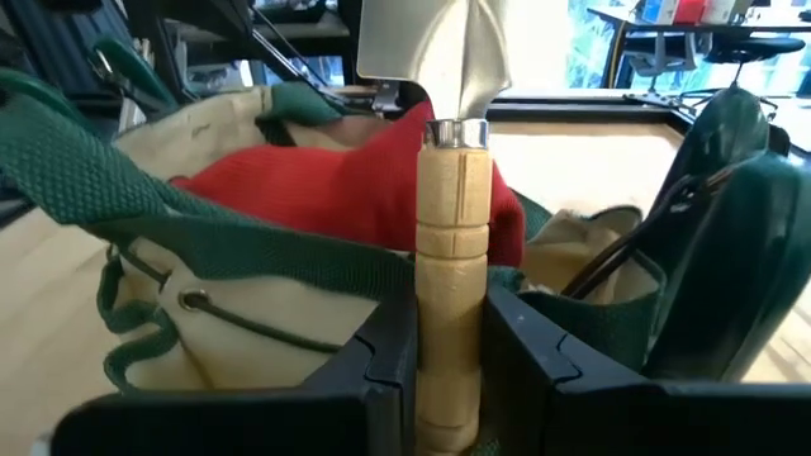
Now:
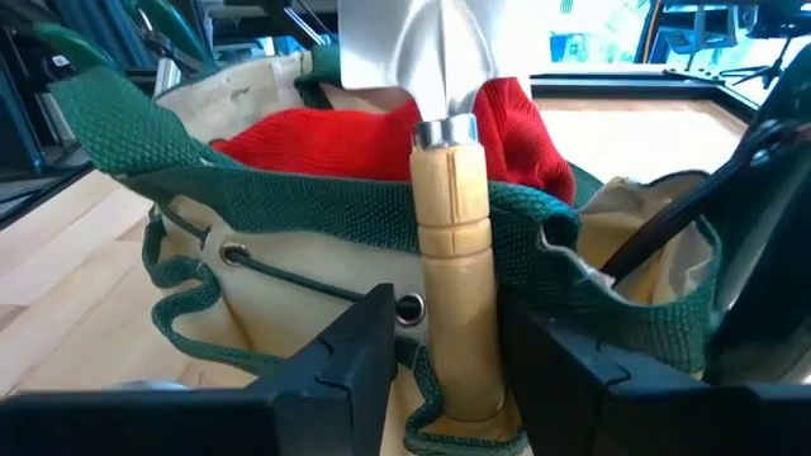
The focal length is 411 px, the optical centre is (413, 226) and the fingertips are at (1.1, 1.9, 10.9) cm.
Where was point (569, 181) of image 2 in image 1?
[518, 216]
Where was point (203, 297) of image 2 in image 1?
[159, 342]
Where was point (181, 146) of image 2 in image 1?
[143, 195]
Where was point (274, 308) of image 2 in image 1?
[232, 353]
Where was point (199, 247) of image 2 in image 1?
[157, 290]
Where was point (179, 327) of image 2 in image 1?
[132, 376]
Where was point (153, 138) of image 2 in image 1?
[112, 189]
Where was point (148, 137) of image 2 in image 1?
[106, 188]
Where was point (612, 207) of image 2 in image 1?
[559, 238]
